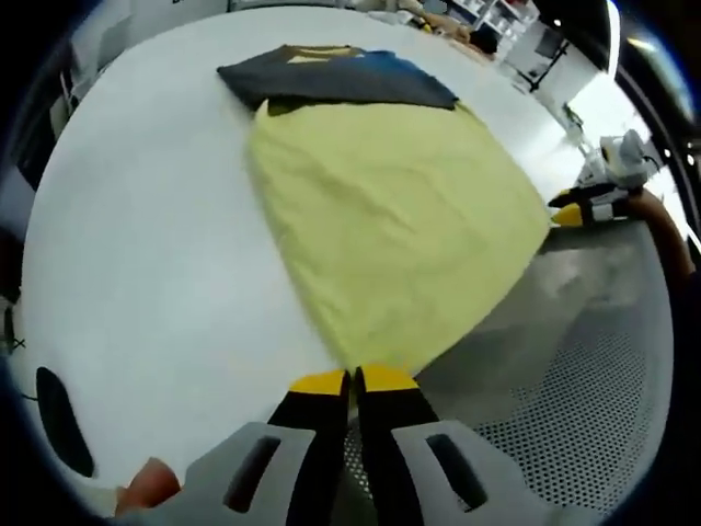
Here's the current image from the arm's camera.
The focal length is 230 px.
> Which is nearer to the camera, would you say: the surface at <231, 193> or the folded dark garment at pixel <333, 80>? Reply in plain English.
The surface at <231, 193> is closer.
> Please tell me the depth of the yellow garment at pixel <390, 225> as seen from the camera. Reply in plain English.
It's 162 mm away.
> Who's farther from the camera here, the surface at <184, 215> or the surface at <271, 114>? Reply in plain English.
It's the surface at <271, 114>.
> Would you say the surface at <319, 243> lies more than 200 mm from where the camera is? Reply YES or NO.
NO
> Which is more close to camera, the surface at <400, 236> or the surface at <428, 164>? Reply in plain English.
The nearer one is the surface at <400, 236>.
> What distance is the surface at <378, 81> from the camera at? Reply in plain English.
The depth is 241 mm.
